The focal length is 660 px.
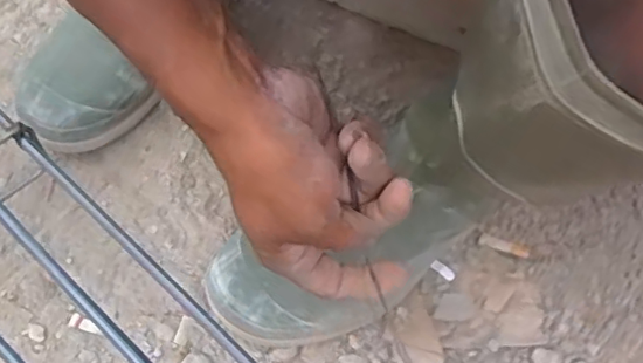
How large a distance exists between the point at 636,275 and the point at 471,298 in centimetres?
12.6

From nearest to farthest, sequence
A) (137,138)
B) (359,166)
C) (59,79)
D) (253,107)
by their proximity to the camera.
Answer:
(253,107)
(359,166)
(59,79)
(137,138)

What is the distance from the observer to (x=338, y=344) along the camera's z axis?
463mm

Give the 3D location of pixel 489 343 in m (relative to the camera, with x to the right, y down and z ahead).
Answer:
(0.118, 0.116, 0.482)

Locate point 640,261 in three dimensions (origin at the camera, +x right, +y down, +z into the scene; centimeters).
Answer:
(23.3, 6.1, 52.0)

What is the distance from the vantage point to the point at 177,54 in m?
0.297

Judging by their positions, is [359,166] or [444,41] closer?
[359,166]

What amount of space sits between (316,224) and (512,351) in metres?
0.239

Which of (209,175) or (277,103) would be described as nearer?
(277,103)

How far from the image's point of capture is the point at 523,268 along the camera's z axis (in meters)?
0.506

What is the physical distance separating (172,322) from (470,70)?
10.98 inches

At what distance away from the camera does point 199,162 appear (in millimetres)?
522

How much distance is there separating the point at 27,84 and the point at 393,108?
29.2 cm

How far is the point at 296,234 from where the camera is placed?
0.322 meters

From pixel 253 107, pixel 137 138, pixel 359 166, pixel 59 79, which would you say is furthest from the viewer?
pixel 137 138

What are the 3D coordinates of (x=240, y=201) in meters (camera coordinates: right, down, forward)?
(-0.041, 0.010, 0.325)

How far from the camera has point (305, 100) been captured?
1.084 ft

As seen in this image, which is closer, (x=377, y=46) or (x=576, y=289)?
(x=576, y=289)

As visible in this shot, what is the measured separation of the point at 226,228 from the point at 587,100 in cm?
33.5

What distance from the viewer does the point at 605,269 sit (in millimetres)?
516

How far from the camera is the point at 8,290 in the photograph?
46.0cm

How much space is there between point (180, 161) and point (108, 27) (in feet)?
0.783

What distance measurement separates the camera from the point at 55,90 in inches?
18.64
